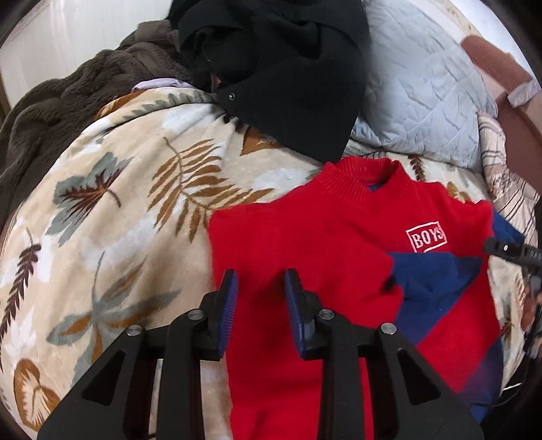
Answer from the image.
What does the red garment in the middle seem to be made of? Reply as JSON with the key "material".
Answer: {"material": "soft knit fabric"}
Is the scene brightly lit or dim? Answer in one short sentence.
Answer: The scene is brightly and fairly evenly lit.
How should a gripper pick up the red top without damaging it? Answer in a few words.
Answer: Pinch a fold gently and lift slowly.
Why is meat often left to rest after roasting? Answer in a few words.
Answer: So it keeps more of its juices.
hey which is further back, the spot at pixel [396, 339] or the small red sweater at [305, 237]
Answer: The small red sweater at [305, 237].
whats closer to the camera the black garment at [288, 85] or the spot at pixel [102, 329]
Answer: The spot at pixel [102, 329].
